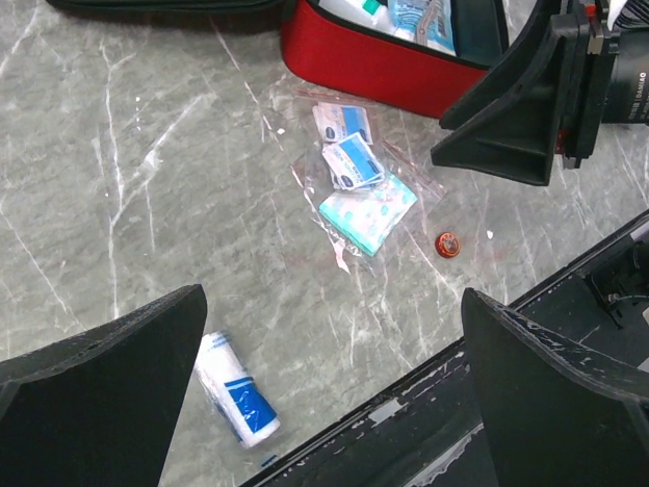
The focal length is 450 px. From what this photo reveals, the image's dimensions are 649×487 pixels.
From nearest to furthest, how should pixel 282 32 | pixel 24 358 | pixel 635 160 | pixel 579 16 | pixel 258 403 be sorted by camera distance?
pixel 24 358
pixel 579 16
pixel 258 403
pixel 282 32
pixel 635 160

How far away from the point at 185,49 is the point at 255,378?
31.1 centimetres

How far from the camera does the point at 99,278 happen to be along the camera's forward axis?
342 millimetres

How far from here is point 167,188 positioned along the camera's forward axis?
38.2 centimetres

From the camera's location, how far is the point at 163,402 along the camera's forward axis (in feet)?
0.39

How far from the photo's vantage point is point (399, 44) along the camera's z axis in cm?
40.9

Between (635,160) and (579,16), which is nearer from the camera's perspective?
(579,16)

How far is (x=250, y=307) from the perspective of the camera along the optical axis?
37.0cm

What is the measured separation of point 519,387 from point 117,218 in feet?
1.11

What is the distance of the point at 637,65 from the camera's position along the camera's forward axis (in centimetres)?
23.6

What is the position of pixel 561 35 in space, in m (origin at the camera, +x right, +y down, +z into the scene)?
(0.120, -0.105, 0.219)

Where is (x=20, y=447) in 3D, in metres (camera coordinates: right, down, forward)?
(-0.046, 0.031, 0.070)

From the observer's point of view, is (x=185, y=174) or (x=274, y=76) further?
(x=274, y=76)

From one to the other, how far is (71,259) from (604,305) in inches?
20.74

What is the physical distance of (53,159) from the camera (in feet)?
1.19

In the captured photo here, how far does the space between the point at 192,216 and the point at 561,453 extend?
1.130 feet

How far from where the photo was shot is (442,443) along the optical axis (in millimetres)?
378

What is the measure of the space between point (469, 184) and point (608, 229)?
8.22 inches

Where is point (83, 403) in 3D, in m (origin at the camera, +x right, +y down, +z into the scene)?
(-0.045, 0.030, 0.085)

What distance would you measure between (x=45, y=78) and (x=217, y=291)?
228mm

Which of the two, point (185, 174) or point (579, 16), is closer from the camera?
point (579, 16)

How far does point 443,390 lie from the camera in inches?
15.62

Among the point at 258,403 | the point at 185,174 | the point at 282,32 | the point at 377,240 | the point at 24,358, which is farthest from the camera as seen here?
the point at 282,32
